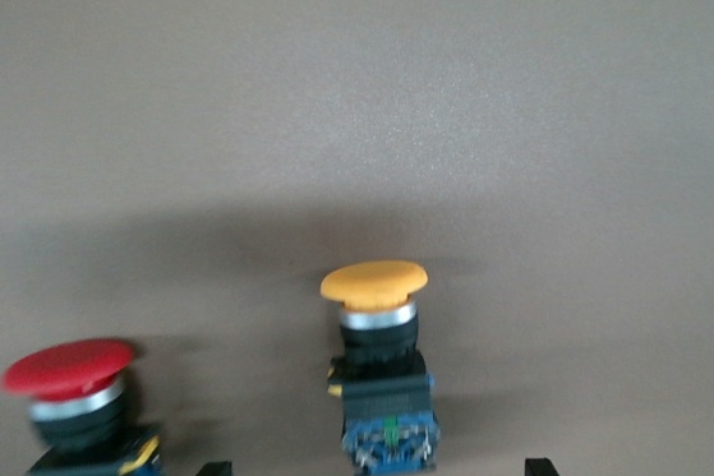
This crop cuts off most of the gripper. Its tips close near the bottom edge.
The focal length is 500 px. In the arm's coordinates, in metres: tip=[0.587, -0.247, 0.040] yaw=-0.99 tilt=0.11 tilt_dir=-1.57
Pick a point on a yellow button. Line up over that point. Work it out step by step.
Yellow button: pixel (378, 363)
Spot straight below the gripper: (376, 434)
Error right in the image ≈ 0.001 m
Error up in the image ≈ 0.028 m
Image right, in the arm's axes = (cos(yaw), sin(yaw)) = (cos(-0.99), sin(-0.99)) = (0.549, -0.836)
Image up, in the arm's axes = (-sin(yaw), cos(yaw)) = (0.836, 0.549)
Move = error right × image right + error up × image up = 0.001 × (0.549, -0.836) + 0.028 × (0.836, 0.549) = (0.024, 0.015) m
New position = tip + move = (0.587, -0.247) + (0.024, 0.015) = (0.611, -0.232) m
Distance to move = √(0.024² + 0.015²) = 0.028 m
Lined up already (within 0.02 m)? 0.028 ≥ 0.02, so no
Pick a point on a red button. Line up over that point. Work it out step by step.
Red button: pixel (79, 433)
Spot straight below the gripper: (376, 434)
Error right in the image ≈ -0.107 m
Error up in the image ≈ 0.007 m
Image right, in the arm's axes = (cos(yaw), sin(yaw)) = (cos(-0.99), sin(-0.99)) = (0.549, -0.836)
Image up, in the arm's axes = (-sin(yaw), cos(yaw)) = (0.836, 0.549)
Move = error right × image right + error up × image up = -0.107 × (0.549, -0.836) + 0.007 × (0.836, 0.549) = (-0.053, 0.093) m
New position = tip + move = (0.587, -0.247) + (-0.053, 0.093) = (0.534, -0.154) m
Distance to move = √((-0.053)² + 0.093²) = 0.107 m
Lined up already (within 0.02 m)? 0.107 ≥ 0.02, so no
